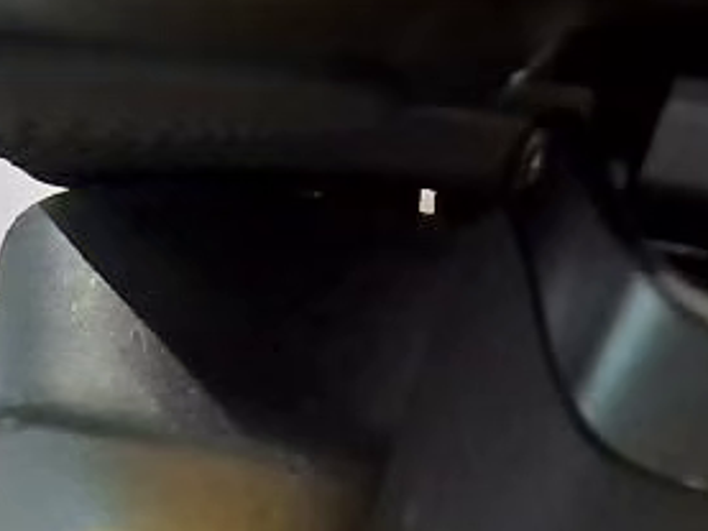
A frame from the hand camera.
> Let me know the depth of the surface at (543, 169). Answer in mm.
about 62 millimetres
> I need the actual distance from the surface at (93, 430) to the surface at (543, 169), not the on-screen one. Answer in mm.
about 48 millimetres
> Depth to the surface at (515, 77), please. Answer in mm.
about 63 millimetres
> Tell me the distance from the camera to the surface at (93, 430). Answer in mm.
about 73 millimetres
